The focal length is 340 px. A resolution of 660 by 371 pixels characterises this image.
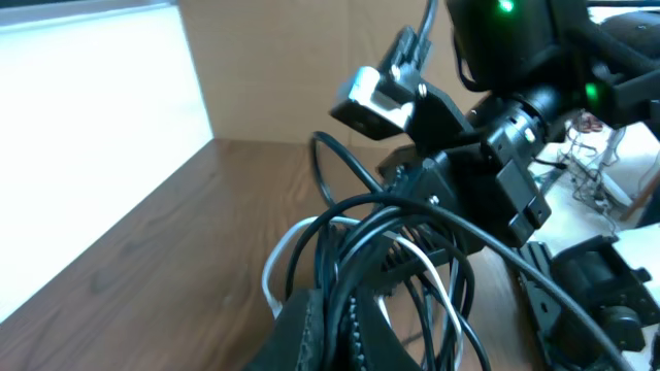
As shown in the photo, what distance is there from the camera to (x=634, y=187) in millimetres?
2076

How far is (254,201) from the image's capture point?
0.728 meters

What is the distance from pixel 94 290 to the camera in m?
0.526

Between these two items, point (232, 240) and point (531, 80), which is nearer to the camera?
point (531, 80)

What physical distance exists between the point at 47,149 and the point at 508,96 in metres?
0.646

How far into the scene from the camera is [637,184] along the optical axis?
6.826 feet

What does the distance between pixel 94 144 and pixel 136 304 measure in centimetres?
30.9

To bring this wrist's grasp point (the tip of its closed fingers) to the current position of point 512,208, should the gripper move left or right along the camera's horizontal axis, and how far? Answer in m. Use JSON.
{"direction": "right", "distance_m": 0.098}

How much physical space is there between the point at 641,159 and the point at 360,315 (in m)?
3.043

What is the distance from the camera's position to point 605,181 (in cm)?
216.3

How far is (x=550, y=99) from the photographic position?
0.223m

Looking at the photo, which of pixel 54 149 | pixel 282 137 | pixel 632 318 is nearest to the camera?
pixel 632 318

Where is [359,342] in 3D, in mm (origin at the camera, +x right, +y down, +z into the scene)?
(5, 31, 67)

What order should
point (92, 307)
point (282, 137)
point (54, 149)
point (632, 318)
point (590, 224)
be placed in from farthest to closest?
point (590, 224) → point (282, 137) → point (54, 149) → point (92, 307) → point (632, 318)

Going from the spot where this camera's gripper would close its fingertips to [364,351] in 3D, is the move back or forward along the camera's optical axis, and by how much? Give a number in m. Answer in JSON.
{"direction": "back", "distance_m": 0.034}

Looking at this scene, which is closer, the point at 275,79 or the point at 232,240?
the point at 232,240

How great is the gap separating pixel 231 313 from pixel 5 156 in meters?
0.390

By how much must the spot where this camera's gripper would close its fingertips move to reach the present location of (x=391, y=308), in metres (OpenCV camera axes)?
(0.087, 0.145, 0.392)

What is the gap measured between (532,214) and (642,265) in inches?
8.81

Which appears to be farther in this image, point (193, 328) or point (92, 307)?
point (92, 307)

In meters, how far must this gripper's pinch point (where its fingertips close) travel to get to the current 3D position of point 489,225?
0.136

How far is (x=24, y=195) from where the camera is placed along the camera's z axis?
0.497 metres

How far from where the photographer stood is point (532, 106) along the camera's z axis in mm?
218

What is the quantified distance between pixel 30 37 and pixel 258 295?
0.511 meters

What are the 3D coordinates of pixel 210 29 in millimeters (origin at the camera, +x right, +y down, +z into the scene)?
(-300, -387, 822)

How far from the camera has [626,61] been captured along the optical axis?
0.202 metres

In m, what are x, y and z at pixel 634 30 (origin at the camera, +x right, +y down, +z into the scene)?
(0.197, -0.102, 0.217)
